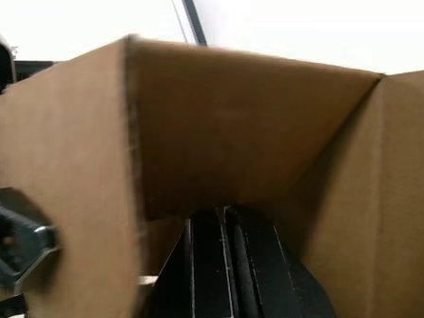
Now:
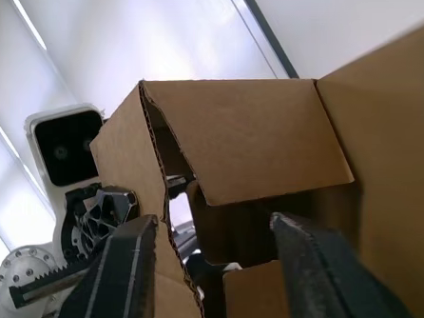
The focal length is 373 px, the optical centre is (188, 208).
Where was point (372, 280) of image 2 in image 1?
on the gripper
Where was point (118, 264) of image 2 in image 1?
on the gripper
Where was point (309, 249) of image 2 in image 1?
on the gripper
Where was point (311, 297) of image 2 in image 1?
on the gripper
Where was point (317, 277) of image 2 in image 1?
on the gripper
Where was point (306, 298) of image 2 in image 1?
on the gripper
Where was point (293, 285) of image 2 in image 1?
on the gripper
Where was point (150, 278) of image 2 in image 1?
on the gripper
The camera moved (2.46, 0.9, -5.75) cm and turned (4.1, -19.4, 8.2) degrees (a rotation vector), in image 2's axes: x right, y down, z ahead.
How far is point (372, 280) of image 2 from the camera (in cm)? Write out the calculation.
In image 1: it moves with the camera, so can't triangulate
Depth by eye ~ 6.7 cm
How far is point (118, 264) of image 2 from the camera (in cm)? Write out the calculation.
In image 1: it moves with the camera, so can't triangulate
Depth by eye ~ 7.1 cm
